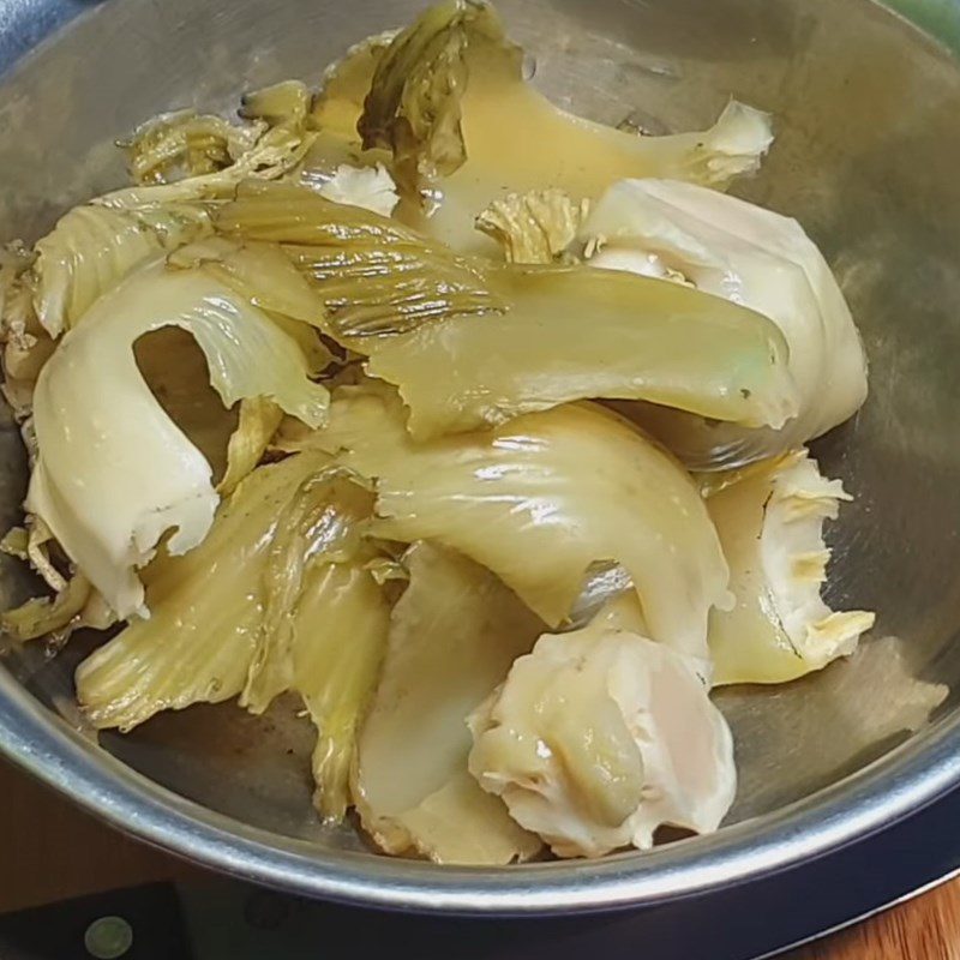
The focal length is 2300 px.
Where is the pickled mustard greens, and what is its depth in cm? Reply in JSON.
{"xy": [516, 323], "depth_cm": 49.7}
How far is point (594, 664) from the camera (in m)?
0.475
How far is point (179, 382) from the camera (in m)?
0.514
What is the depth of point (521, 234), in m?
0.540
